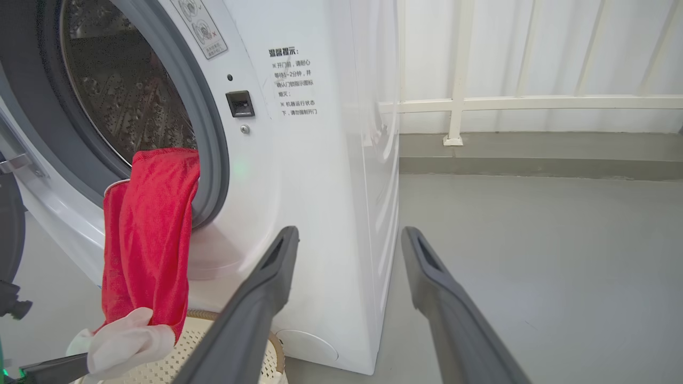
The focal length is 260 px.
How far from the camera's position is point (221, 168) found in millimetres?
279

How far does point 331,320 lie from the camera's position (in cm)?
36.5

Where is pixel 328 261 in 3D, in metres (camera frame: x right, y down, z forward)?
(-0.014, 0.054, 0.293)

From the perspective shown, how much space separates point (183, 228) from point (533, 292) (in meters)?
0.679

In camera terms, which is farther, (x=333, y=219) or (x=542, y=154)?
(x=542, y=154)

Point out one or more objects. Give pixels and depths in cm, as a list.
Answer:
- drum (123,96): 53.9 cm
- grey gasket (209,133): 25.4 cm

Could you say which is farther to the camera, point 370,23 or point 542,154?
point 542,154

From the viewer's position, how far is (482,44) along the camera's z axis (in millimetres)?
933

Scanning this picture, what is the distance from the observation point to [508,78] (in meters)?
0.962

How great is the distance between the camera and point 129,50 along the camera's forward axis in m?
0.533

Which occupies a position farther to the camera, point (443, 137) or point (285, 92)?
point (443, 137)

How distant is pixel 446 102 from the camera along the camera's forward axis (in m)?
1.023

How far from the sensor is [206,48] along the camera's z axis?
20.9 centimetres

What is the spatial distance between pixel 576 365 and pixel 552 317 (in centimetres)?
9.8

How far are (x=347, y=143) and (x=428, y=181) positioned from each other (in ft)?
2.908

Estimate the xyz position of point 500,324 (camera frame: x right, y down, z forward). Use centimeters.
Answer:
(31.9, 22.3, 51.3)

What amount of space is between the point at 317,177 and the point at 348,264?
0.357 feet

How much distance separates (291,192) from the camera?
0.826 ft
